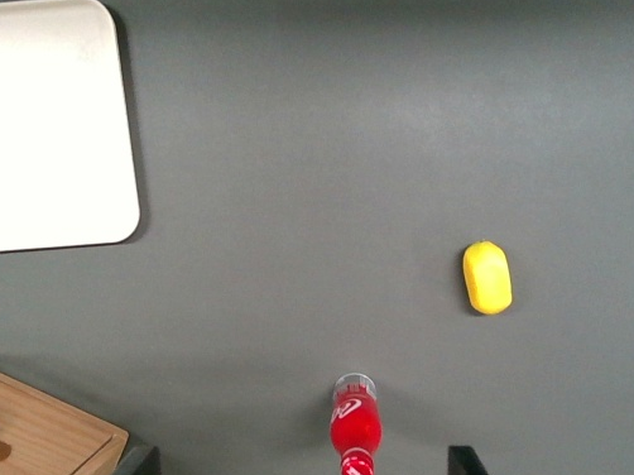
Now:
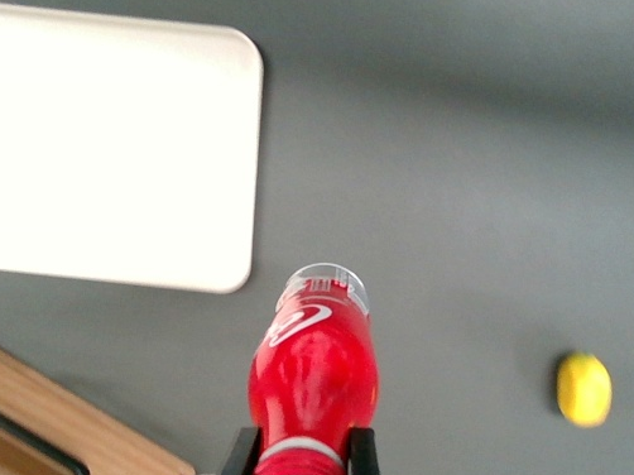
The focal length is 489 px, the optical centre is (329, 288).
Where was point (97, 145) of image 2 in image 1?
out of view
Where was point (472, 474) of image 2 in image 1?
[405, 392]
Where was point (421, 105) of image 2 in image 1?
[266, 31]
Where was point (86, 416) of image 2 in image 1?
[12, 389]
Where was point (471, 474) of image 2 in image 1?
[404, 392]
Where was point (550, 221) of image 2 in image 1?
[415, 117]
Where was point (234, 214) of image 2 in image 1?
[116, 166]
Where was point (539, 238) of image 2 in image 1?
[409, 135]
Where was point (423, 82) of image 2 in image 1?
[263, 10]
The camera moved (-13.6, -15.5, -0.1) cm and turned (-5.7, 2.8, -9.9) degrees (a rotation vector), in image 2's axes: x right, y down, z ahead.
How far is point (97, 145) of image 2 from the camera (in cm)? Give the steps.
In image 1: out of view, so can't triangulate
Estimated depth ~ 50.9 cm
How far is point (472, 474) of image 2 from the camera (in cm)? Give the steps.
In image 1: (405, 392)
Lens distortion: small
Without the rotation = (405, 392) rotated by (5.7, -2.8, 9.9) degrees = (365, 351)
Shift in y = 351 - 474 = -123 px
Pixels from centre = 351 - 288 = 63 px
Depth = (focal length * move down - pixels from centre * move ahead) / shift = (489 * (-15.5) - 63 * (-0.1)) / (-123) = (-7579.5 - (-6.3)) / (-123) = -7573.2 / (-123) = 61.6 cm
